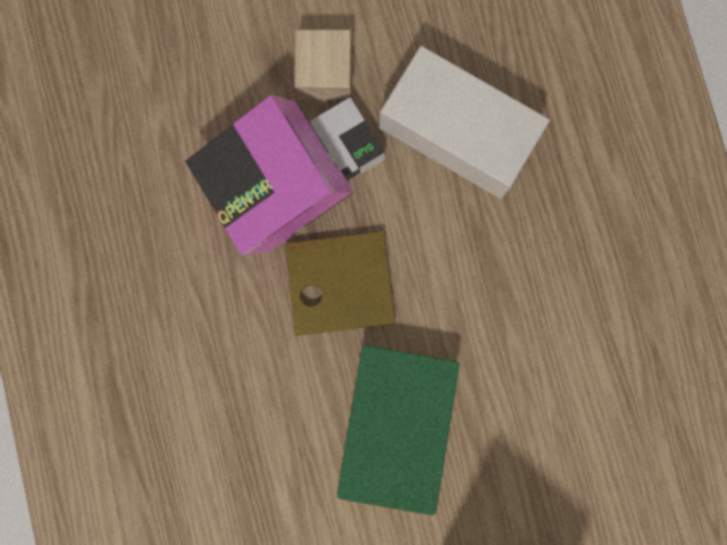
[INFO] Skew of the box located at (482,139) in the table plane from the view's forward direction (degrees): 56 degrees
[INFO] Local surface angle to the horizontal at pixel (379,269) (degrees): 0 degrees
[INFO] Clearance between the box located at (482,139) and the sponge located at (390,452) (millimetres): 114 mm
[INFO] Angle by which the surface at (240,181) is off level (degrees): 20 degrees
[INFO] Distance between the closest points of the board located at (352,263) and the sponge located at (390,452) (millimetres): 12 mm
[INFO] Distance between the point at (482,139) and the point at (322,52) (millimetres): 120 mm
